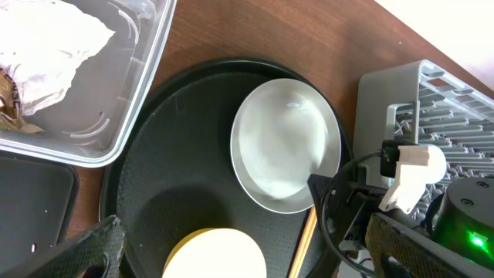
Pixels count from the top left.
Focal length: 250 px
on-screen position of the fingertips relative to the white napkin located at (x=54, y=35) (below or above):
below
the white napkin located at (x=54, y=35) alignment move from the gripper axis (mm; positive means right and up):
(-175, 58)
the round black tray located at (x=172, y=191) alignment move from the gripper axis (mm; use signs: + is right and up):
(-88, -112)
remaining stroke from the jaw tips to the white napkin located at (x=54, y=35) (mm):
171
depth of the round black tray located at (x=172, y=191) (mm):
294
